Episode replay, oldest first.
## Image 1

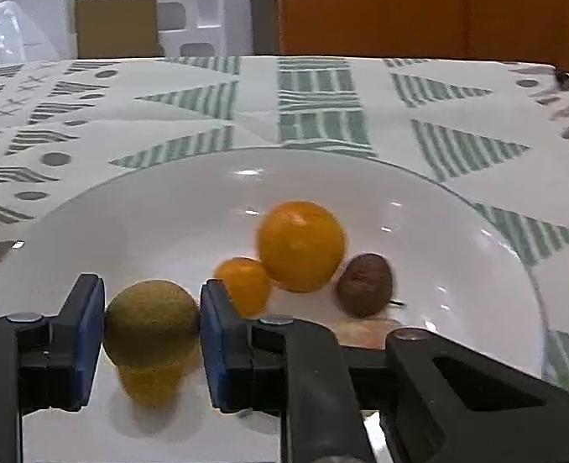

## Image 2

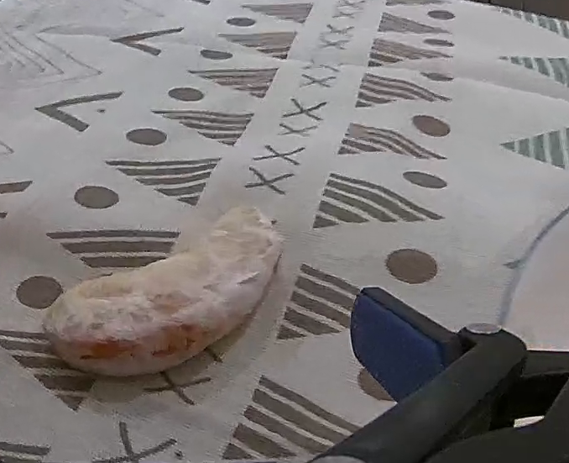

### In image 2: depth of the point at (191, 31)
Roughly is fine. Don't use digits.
thirty-seven centimetres

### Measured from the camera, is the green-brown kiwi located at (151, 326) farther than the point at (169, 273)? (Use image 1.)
no

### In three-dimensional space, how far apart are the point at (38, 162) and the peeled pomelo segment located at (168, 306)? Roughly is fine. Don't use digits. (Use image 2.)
twelve centimetres

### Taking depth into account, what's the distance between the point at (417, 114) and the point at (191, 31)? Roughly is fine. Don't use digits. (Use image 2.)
sixteen centimetres

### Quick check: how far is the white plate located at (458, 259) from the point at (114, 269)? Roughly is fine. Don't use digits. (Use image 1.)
fifteen centimetres

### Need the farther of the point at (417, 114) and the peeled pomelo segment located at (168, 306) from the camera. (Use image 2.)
the point at (417, 114)

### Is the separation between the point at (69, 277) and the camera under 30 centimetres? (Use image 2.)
yes

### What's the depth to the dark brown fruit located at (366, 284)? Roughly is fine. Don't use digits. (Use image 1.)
twenty-five centimetres

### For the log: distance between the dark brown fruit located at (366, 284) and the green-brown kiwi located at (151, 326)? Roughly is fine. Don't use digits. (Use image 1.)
fourteen centimetres

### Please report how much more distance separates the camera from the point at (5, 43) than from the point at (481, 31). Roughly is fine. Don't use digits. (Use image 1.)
seventy-eight centimetres

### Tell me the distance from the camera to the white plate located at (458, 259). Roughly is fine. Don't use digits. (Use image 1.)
twenty-five centimetres

